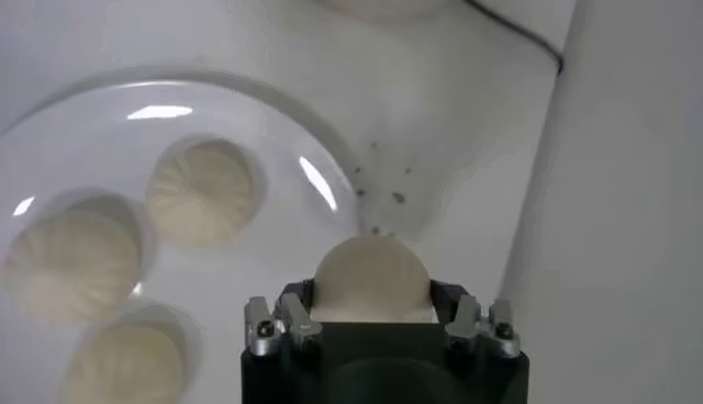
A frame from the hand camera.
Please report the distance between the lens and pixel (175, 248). Around 29.9 centimetres.
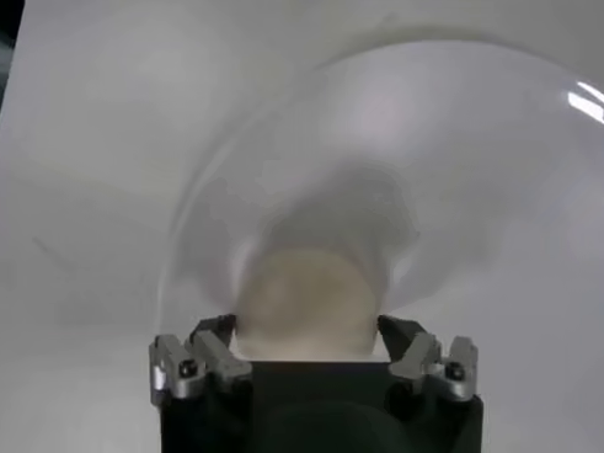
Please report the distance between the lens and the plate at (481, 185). Around 24.5 centimetres.
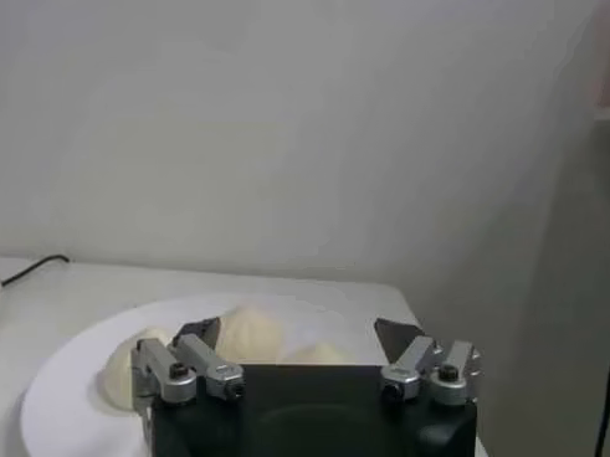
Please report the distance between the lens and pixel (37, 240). Around 67.1 centimetres.
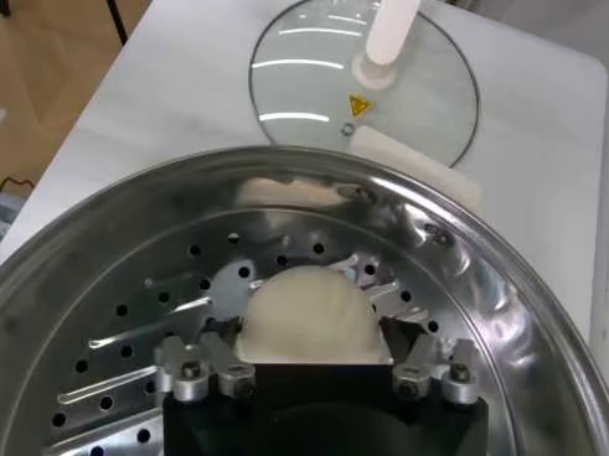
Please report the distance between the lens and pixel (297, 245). Around 25.7 centimetres.
